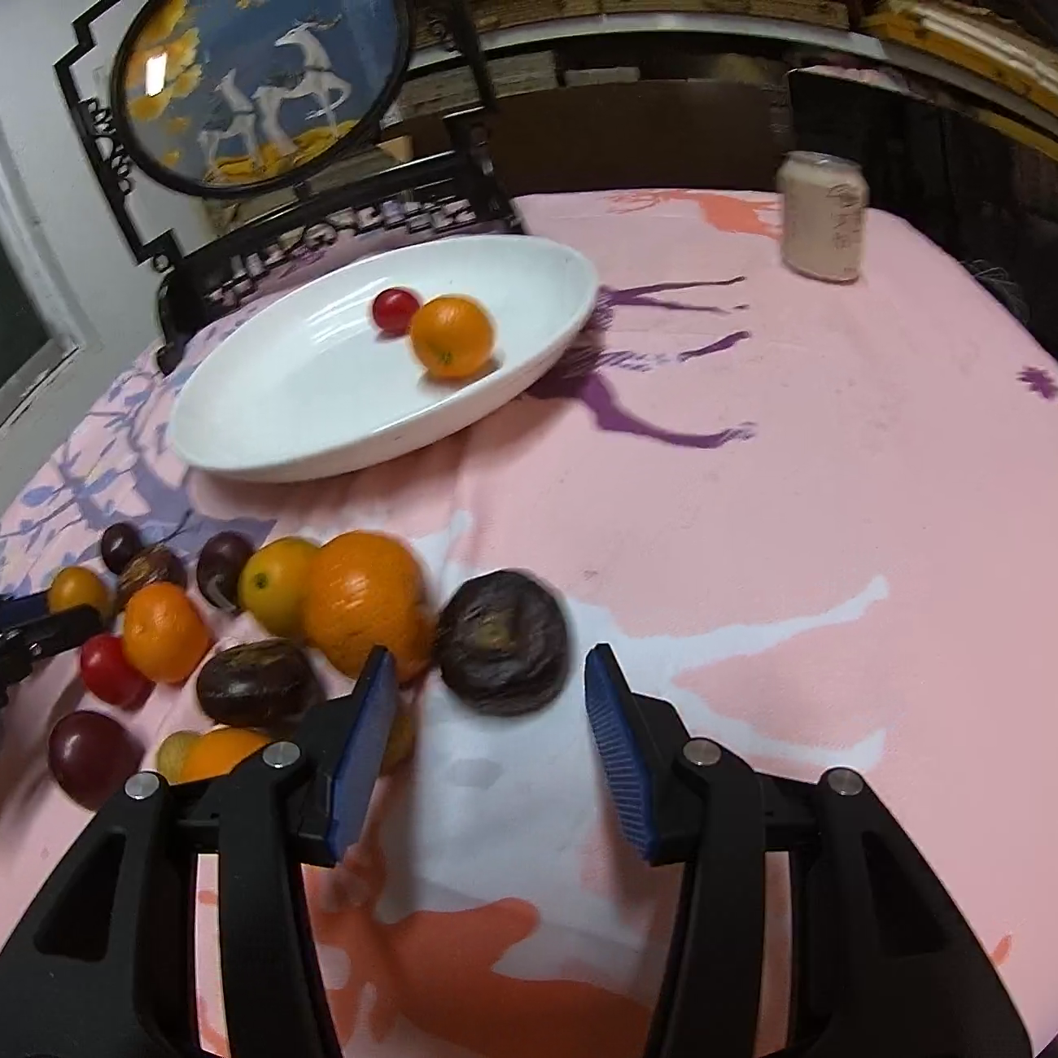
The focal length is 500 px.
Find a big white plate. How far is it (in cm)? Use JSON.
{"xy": [304, 395], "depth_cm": 27.6}
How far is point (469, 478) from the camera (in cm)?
20.0
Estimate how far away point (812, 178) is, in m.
0.215
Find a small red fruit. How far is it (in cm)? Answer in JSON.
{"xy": [395, 306], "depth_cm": 28.4}
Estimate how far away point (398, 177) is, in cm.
38.6
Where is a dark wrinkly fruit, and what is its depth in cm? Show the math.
Location: (503, 633)
Endpoints: (501, 570), (501, 714)
Size in pixels = 714 - 570 = 144 px
Real size: about 4.0 cm
Distance = focal length * real size / size in pixels = 500 * 4.0 / 144 = 13.9 cm
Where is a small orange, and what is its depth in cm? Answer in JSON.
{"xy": [453, 339], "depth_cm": 20.6}
